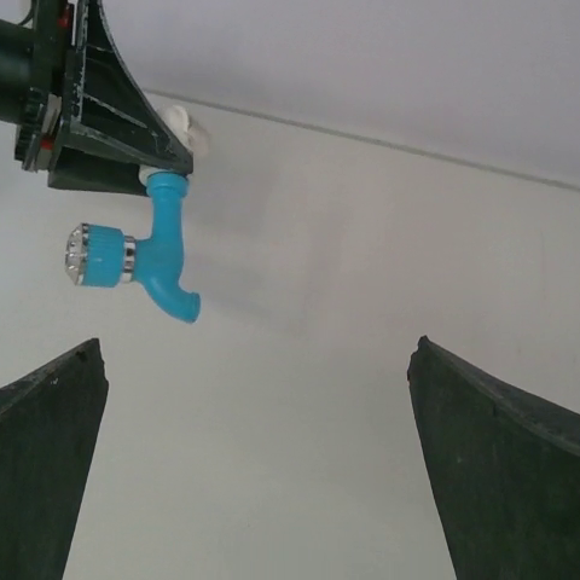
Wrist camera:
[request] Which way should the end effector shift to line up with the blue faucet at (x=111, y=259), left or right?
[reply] left
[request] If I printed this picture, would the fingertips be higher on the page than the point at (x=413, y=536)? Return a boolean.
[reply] true
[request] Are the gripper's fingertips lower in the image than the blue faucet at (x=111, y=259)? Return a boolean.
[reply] true
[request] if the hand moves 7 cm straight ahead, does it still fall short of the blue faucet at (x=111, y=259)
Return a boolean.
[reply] true
